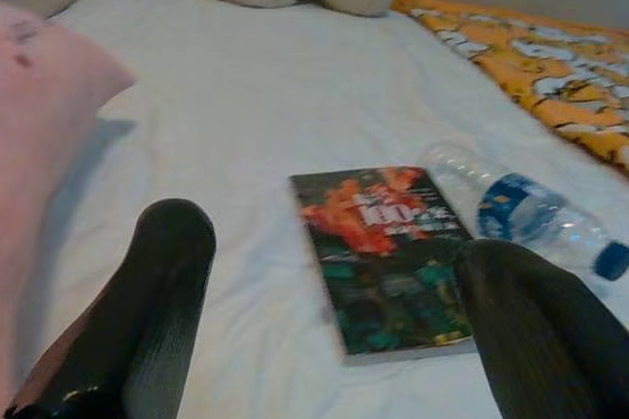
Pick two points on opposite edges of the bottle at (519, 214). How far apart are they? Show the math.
Physical size: about 20.8 cm
Opposite edges: (427, 170), (628, 267)
Size in pixels = sqrt((628 - 427)^2 + (267 - 170)^2) = 223 px
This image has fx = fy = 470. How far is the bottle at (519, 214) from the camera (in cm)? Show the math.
Depth = focal length * physical size / size in pixels = 470 * 20.8 / 223 = 43.8 cm
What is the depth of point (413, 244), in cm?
38.1
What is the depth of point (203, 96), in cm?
59.9
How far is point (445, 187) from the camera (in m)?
0.478
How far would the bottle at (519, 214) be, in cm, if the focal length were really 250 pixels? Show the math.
Depth = focal length * physical size / size in pixels = 250 * 20.8 / 223 = 23.3 cm
